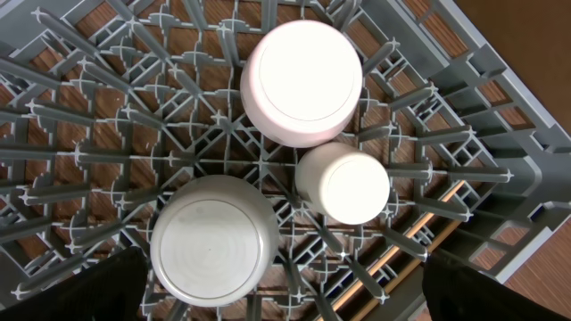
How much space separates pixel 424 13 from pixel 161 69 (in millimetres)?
271

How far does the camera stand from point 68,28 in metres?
0.257

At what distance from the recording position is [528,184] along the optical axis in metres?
0.302

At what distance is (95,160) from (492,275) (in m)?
0.388

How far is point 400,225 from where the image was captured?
1.110 feet

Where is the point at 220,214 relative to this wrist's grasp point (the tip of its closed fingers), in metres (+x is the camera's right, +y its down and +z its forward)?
(-0.052, 0.010, 0.141)

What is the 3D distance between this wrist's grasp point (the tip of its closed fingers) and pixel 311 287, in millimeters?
255

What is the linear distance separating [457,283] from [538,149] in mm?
289

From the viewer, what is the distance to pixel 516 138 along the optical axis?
0.962 feet

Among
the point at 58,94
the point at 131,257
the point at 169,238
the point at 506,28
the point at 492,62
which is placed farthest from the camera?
the point at 58,94

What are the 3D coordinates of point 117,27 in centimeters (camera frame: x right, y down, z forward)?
(-18.3, -14.5, 31.1)

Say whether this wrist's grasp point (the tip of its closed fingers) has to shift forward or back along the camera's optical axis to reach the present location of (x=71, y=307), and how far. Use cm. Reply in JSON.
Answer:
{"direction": "back", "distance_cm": 3.2}

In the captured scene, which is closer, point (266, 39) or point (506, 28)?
point (266, 39)

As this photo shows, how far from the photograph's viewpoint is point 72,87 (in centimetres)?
31.4

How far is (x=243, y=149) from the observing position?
1.054 feet

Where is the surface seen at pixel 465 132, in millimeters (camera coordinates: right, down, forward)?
(160, -26, 257)

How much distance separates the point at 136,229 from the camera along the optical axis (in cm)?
30.9

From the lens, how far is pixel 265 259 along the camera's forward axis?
9.55 inches

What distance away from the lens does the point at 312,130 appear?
0.816 feet

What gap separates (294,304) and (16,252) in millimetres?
296

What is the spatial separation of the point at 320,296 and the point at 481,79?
27.3 centimetres

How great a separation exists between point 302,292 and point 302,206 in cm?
8.8

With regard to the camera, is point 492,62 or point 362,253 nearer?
point 492,62

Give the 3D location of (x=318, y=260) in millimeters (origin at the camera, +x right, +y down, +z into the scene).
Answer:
(36, 112, 325)

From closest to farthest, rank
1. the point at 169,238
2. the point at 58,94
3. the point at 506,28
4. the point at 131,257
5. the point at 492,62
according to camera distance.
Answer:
the point at 131,257 < the point at 169,238 < the point at 492,62 < the point at 506,28 < the point at 58,94

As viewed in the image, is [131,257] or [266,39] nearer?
[131,257]

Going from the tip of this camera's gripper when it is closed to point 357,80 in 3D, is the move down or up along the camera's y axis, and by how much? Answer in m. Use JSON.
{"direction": "up", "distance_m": 0.103}
